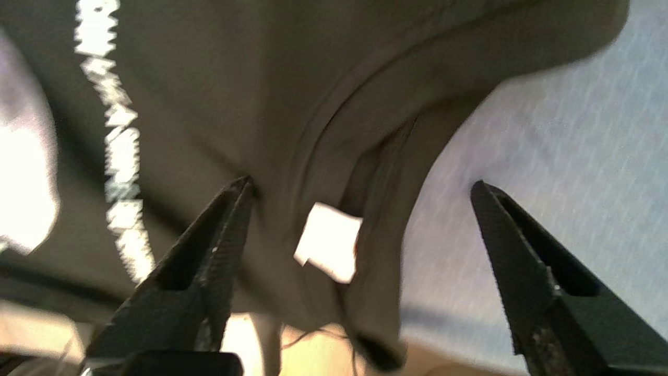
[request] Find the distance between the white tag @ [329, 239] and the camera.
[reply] Approx. 12.9 cm.
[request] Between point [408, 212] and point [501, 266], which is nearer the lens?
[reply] Point [501, 266].
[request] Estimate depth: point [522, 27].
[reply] Approx. 8.8 cm.
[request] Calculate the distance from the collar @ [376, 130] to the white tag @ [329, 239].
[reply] Approx. 4.7 cm.
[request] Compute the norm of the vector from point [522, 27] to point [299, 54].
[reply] Approx. 6.0 cm.
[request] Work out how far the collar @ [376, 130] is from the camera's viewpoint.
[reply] Approx. 10.4 cm.
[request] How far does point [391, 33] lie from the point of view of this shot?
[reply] Approx. 9.4 cm.
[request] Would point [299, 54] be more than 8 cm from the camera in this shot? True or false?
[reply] True.
